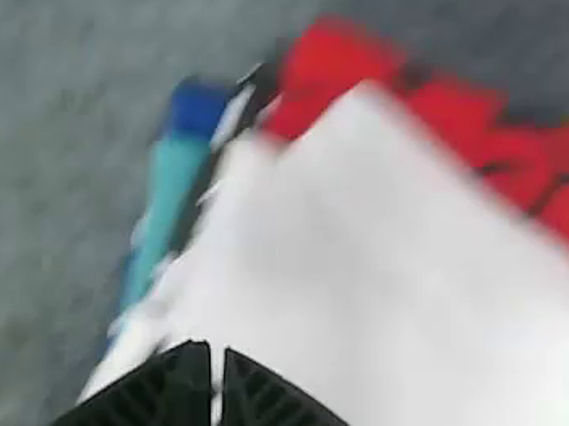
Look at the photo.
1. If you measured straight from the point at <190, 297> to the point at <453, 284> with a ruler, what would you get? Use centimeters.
6.2 cm
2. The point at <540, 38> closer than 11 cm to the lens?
nope
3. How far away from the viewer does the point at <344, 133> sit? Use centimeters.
16.3 cm
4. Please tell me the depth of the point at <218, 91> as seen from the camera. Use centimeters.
21.1 cm
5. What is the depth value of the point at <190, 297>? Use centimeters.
17.6 cm
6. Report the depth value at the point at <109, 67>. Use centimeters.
20.9 cm
